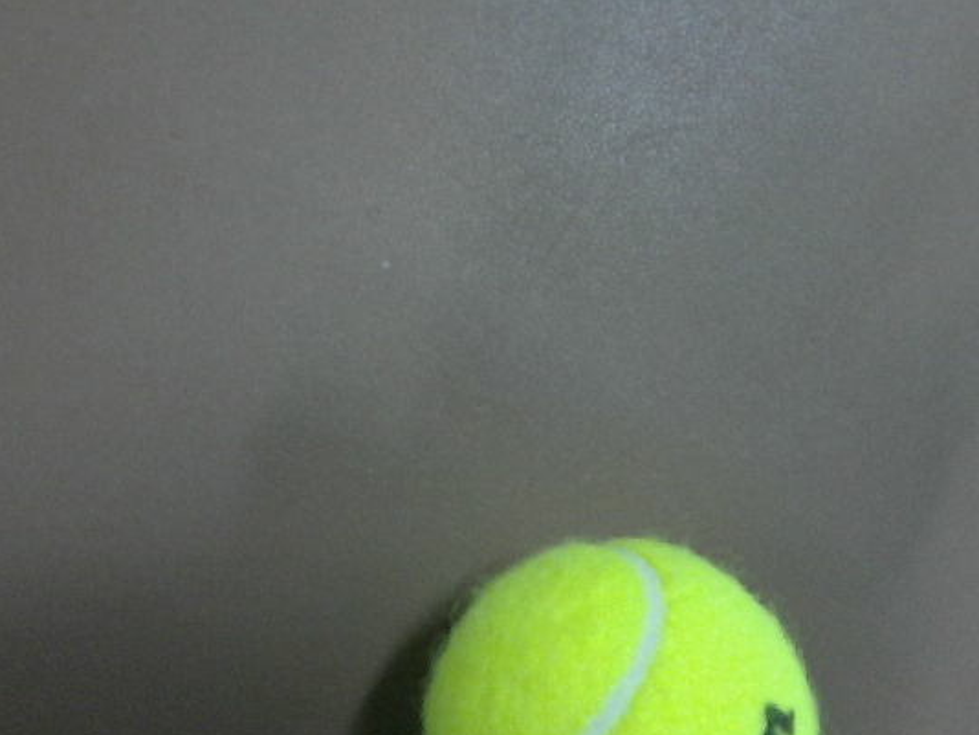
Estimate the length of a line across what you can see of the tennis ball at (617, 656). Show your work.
Physical size ≈ 6.1 cm
Edges: (439, 656), (798, 656)
Size in the image = 798 − 439 = 359 px
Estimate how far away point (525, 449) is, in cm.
17.9
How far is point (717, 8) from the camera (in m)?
0.189
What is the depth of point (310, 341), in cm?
17.2
